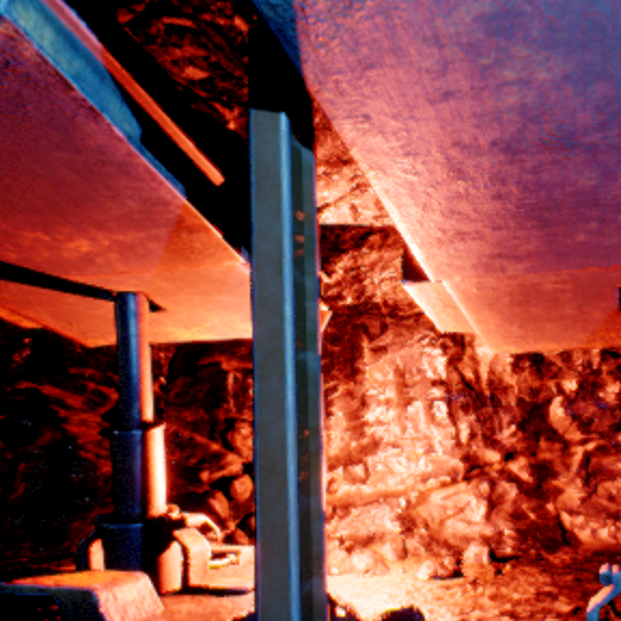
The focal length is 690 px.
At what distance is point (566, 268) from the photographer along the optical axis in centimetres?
253

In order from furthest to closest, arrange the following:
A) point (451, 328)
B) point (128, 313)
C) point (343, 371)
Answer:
1. point (343, 371)
2. point (128, 313)
3. point (451, 328)

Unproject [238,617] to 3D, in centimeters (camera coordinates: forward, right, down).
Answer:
(306, -28, 129)

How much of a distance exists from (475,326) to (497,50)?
186 cm

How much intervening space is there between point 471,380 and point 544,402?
0.57m

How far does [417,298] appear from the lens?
3.02 metres

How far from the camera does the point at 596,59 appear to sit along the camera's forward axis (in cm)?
153

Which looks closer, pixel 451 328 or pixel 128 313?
pixel 451 328

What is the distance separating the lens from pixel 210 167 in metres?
2.92

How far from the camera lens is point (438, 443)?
5.25 meters

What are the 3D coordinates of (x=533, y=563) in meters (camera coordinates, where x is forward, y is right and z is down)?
(4.40, 1.48, 1.65)

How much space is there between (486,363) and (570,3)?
393cm

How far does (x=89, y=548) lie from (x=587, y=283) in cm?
295

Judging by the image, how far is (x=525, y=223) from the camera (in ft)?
7.41

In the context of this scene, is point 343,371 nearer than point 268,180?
No

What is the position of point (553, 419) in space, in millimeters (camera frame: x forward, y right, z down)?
(5016, 1847, 816)

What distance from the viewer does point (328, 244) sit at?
5388 millimetres

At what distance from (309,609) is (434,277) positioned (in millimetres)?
1332

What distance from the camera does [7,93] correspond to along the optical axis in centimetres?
232

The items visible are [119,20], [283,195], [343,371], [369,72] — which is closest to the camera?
[369,72]

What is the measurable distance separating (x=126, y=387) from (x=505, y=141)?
2587 millimetres

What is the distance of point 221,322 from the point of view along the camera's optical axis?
163 inches

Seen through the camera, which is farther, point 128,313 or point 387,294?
point 387,294
